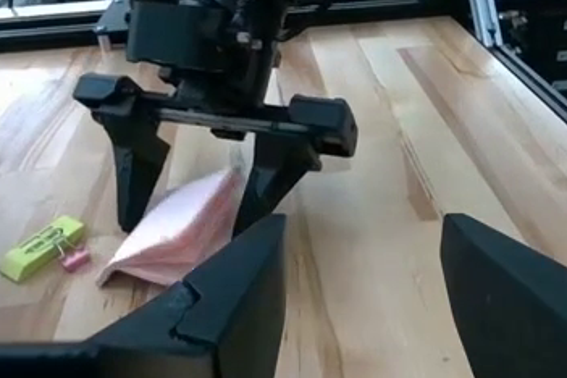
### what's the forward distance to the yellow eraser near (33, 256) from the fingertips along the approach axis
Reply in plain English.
The yellow eraser near (33, 256): 171 mm.

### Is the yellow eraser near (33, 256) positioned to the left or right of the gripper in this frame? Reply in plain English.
Hmm, left.

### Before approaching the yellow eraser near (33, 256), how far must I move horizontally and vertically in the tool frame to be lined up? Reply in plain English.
The gripper should go 184 mm left and 109 mm down.

